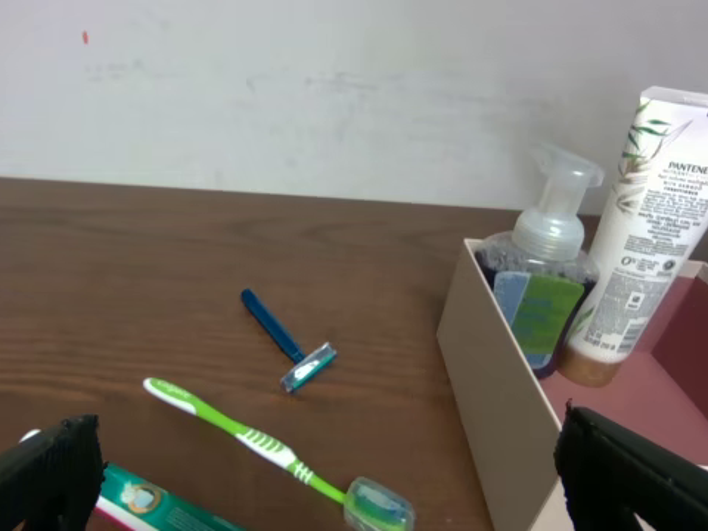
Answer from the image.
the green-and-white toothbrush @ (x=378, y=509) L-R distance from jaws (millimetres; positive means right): 29
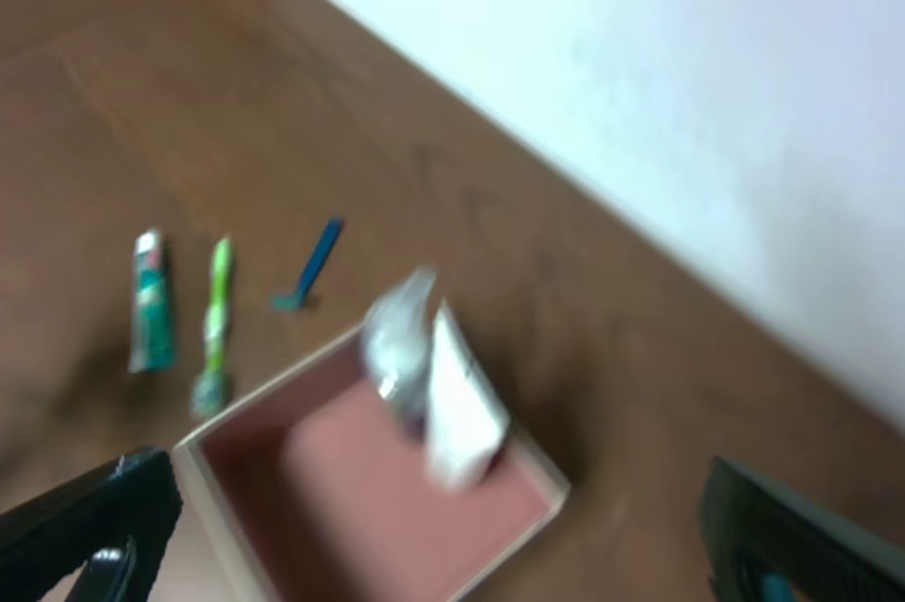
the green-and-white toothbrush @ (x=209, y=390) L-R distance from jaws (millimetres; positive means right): -194
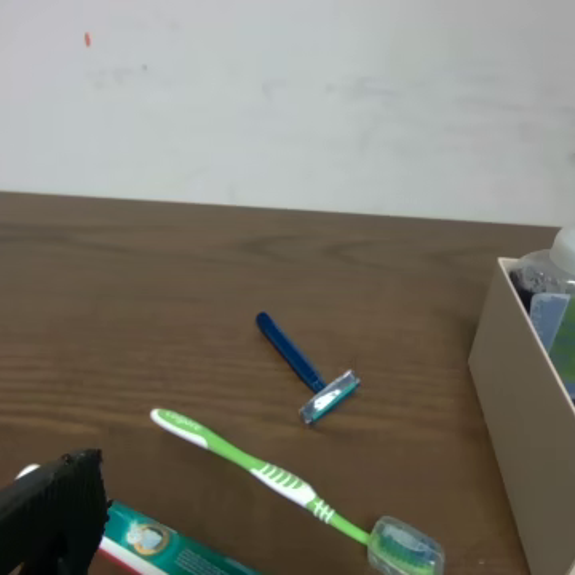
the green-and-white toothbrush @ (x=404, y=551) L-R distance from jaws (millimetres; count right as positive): 29
